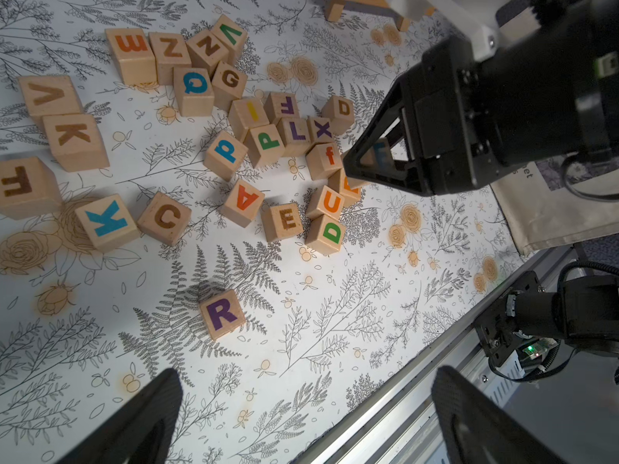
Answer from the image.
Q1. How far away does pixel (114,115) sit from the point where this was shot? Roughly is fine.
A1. ~23 centimetres

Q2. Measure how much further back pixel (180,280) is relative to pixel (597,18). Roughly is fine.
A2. ~13 centimetres

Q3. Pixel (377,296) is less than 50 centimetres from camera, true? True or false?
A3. true

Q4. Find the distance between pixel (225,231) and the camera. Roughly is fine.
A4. ~26 centimetres

